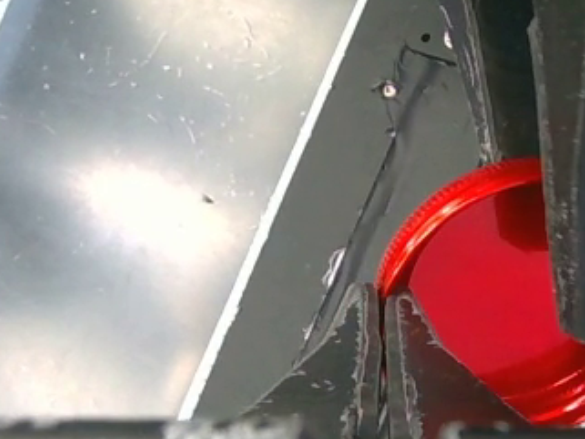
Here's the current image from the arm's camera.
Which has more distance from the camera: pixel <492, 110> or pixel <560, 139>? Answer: pixel <492, 110>
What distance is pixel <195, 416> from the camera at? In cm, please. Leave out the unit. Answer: 49.9
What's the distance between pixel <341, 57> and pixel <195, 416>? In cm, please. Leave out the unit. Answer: 26.5
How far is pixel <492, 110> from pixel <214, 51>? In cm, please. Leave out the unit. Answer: 43.9
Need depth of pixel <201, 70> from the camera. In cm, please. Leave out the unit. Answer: 55.0
